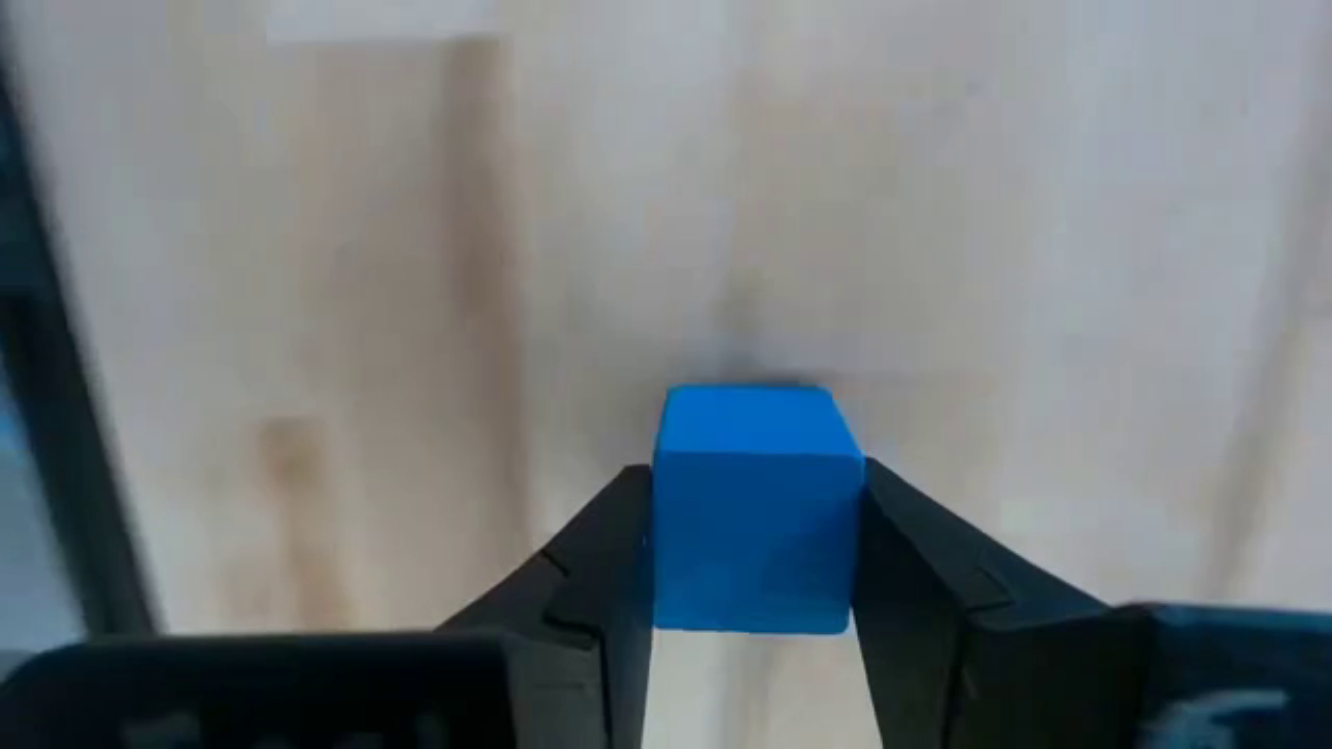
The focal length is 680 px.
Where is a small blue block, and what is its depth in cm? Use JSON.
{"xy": [756, 460], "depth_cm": 9.1}
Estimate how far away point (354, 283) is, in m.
0.125
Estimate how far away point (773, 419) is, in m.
0.103
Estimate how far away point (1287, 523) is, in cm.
11.6
